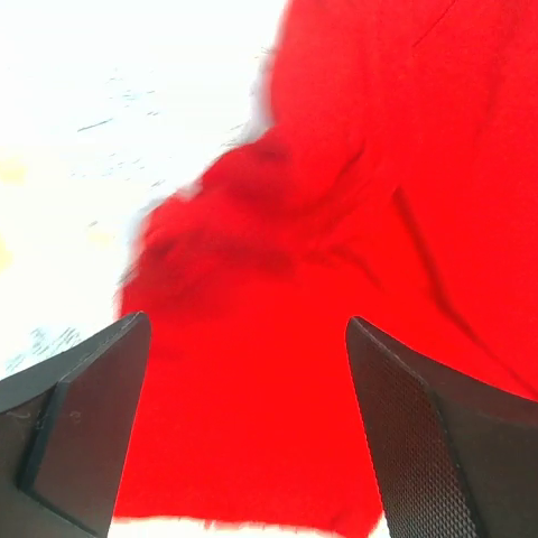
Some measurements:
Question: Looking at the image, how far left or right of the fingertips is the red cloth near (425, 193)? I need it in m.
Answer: For the red cloth near (425, 193): 0.084 metres to the right.

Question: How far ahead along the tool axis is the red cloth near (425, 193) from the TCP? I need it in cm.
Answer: Roughly 7.9 centimetres ahead of the tips.

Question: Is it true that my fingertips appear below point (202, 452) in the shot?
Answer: No.

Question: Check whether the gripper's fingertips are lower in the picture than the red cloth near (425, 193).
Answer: Yes.

